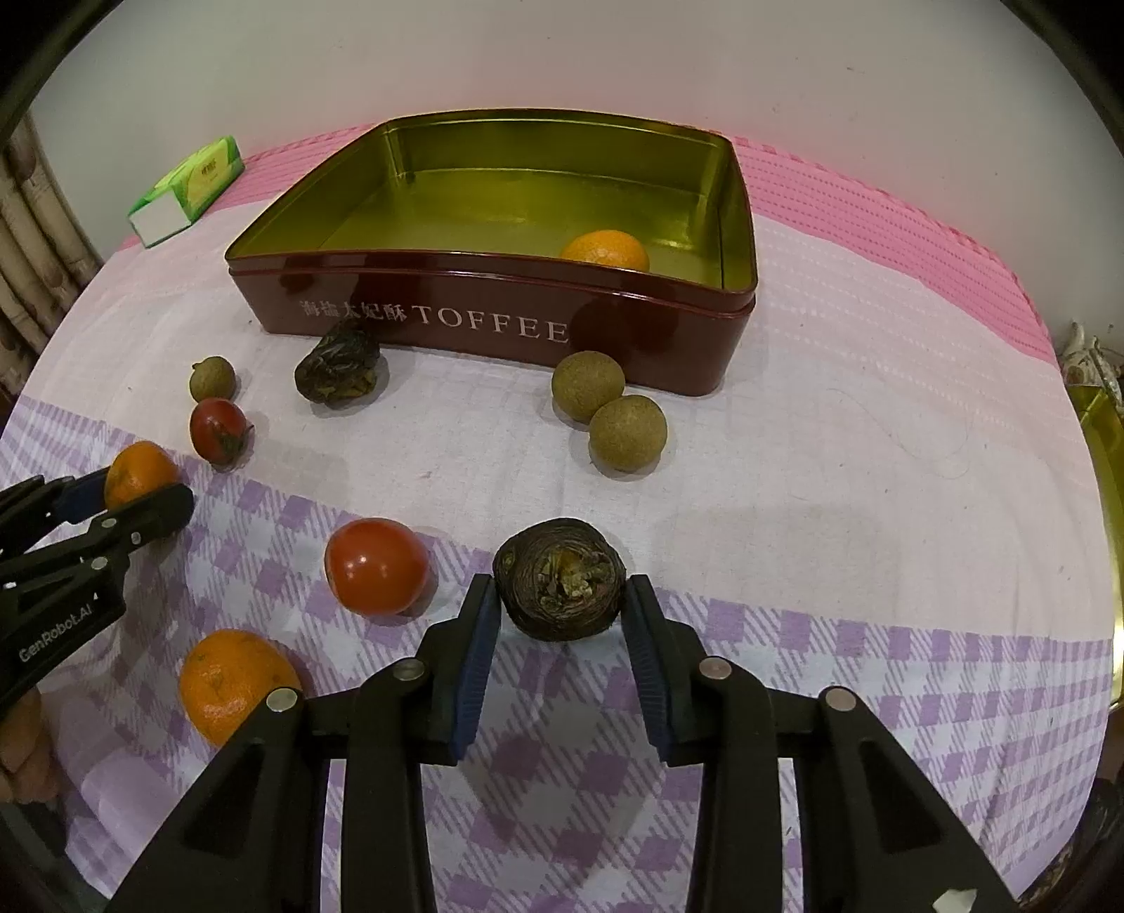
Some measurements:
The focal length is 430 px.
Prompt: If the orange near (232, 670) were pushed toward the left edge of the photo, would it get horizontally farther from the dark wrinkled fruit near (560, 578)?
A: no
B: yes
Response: B: yes

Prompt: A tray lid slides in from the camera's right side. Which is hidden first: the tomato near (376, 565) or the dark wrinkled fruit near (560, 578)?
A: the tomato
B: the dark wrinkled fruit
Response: B: the dark wrinkled fruit

